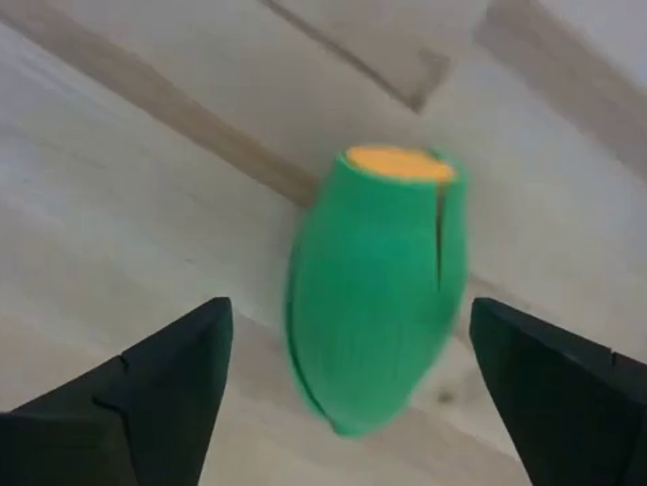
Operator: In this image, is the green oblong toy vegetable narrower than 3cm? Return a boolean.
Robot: False
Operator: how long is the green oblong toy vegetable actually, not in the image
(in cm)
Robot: 8.3cm.
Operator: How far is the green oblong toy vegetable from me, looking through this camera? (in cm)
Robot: 10.9cm.
